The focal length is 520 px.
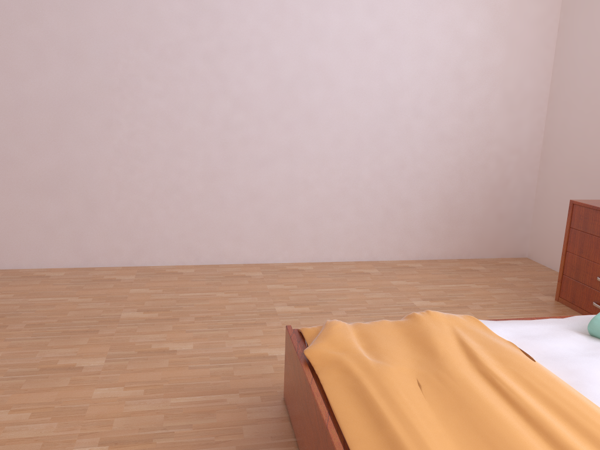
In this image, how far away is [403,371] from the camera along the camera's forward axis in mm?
1560

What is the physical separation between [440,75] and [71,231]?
2707 millimetres

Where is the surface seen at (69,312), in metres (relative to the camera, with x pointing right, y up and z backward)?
(-1.21, -0.46, -2.72)

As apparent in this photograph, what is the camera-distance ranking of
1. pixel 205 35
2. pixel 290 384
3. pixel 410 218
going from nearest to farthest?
pixel 290 384
pixel 205 35
pixel 410 218

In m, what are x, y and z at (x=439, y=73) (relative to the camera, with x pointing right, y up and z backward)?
(0.97, 1.06, -3.62)

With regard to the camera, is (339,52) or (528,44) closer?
(339,52)

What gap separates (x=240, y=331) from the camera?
2.57m

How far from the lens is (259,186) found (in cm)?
356

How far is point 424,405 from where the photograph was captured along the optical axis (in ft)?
4.55

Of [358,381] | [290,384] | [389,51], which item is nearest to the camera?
[358,381]

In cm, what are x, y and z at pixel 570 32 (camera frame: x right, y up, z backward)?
(187, 133, -359)

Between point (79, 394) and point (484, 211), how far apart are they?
10.1ft

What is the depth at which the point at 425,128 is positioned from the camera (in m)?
3.69

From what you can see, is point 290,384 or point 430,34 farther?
point 430,34

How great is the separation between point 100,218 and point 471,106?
2683mm

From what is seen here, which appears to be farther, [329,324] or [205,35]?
[205,35]

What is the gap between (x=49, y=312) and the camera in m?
2.71

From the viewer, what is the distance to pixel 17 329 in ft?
8.22

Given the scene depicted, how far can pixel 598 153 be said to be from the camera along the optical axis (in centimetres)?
335

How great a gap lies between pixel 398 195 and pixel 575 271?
1.26 metres

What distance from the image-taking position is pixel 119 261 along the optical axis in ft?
11.5

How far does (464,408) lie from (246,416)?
826 mm

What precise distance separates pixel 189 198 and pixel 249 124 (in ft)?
2.10
